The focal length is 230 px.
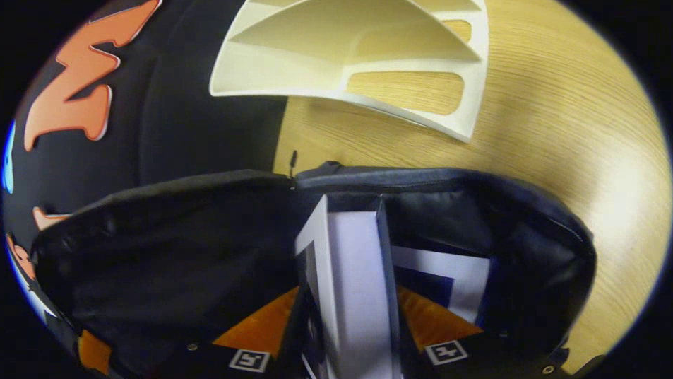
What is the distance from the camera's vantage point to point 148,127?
0.990ft

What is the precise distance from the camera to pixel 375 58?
0.782 ft

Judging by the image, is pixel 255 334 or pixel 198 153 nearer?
pixel 255 334

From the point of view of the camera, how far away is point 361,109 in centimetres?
26.4

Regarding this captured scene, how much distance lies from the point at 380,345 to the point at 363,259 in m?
0.047

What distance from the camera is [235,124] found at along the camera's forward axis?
16.30 inches

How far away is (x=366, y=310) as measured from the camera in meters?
0.084

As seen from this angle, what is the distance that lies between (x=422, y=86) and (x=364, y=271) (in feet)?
0.664

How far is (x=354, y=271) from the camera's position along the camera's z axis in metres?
0.094

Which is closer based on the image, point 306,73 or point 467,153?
point 467,153

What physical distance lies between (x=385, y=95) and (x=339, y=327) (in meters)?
0.252

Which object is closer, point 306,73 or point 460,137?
point 460,137

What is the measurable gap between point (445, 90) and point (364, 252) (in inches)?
7.10

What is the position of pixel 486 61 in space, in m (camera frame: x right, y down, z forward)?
(0.132, -0.131, 0.133)

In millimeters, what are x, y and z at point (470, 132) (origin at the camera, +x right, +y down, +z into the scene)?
(112, -56, 160)

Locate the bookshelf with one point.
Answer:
[360,35]

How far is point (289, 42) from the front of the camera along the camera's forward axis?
23.2cm

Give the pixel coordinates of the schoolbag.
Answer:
(176, 254)

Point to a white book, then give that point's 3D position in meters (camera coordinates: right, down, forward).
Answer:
(353, 324), at (0.007, 0.064, 0.079)

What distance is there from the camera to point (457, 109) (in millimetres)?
167
